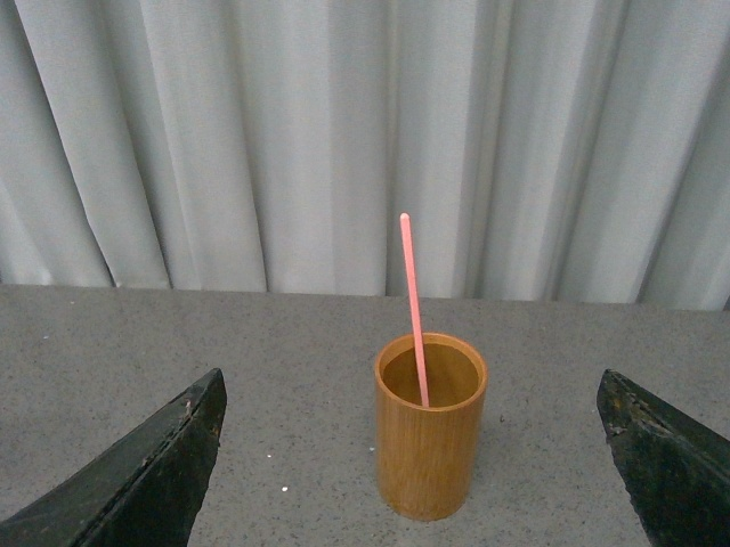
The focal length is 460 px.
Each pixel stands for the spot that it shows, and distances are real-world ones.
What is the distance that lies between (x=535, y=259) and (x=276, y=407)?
0.385 m

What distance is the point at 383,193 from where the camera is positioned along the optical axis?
58.1 cm

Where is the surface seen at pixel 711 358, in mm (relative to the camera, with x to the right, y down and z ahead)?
(406, 93, 528)

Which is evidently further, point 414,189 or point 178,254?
point 178,254

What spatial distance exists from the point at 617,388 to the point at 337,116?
18.75 inches

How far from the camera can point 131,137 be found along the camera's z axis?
1.866 ft

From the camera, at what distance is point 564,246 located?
0.651m

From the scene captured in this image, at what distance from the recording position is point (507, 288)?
0.659 meters

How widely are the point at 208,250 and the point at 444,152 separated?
33.6 cm

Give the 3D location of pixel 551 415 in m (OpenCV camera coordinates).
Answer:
(0.186, 0.137, 0.453)

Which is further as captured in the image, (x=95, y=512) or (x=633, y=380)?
(x=633, y=380)

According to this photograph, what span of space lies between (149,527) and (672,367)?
23.22 inches

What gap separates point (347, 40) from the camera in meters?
0.474

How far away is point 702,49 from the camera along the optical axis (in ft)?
1.514

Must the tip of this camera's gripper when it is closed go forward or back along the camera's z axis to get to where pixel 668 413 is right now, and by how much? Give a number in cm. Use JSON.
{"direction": "back", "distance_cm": 1.9}

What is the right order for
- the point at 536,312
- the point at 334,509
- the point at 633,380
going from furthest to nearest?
the point at 536,312 > the point at 633,380 > the point at 334,509

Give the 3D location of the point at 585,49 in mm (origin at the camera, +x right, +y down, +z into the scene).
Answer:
(234, -244, 478)

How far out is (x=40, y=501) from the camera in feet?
0.211

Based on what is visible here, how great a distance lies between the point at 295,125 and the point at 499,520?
0.458 metres

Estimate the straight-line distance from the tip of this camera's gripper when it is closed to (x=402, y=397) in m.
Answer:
0.278

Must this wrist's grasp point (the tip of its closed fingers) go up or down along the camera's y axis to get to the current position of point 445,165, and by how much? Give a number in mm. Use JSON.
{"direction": "up", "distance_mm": 160}

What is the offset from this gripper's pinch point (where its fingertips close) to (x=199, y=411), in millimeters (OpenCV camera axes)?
(-40, 3, -14)

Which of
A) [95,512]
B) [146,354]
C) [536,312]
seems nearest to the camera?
[95,512]

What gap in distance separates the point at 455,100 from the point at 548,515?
421mm

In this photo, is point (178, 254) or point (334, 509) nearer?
point (334, 509)

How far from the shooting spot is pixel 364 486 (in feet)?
1.273

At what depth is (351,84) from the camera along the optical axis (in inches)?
19.61
